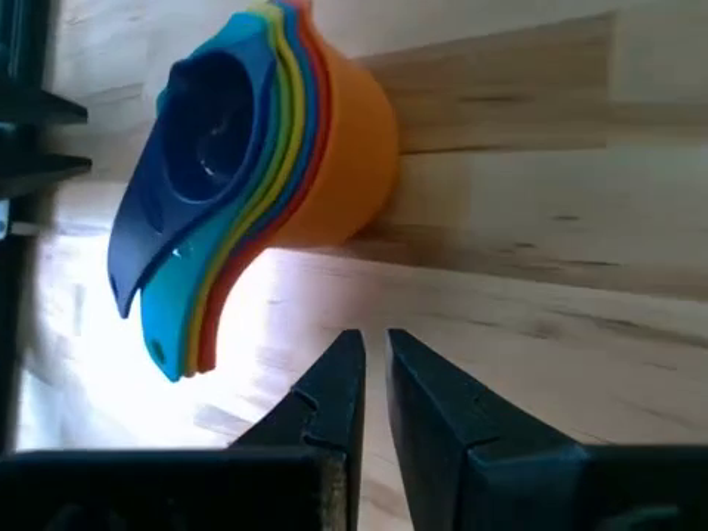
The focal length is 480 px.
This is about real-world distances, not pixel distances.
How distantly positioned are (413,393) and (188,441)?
22.8cm

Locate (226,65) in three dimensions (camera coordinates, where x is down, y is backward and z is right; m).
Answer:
(-0.068, -0.161, -0.044)

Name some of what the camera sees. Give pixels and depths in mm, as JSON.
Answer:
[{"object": "orange cup", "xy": [345, 148], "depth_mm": 158}, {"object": "blue cup", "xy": [205, 140], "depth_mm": 174}]

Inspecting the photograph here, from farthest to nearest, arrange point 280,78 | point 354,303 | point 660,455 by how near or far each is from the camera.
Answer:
point 354,303, point 280,78, point 660,455

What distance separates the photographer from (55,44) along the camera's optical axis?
0.402 meters

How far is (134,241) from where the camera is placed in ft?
0.596

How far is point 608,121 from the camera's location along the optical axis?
0.155 metres

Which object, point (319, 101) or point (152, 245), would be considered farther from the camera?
point (152, 245)

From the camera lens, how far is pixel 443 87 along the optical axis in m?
0.189

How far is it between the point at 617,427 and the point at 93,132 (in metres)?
0.375

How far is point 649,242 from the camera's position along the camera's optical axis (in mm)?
147

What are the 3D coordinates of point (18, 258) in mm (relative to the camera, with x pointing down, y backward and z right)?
(-6, -413, -302)

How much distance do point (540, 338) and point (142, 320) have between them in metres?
0.151

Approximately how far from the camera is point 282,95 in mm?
145

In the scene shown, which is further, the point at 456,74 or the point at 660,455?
the point at 456,74

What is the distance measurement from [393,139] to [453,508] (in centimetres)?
14.8

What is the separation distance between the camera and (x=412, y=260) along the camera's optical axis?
0.633 ft

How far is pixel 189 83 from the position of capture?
17.1cm
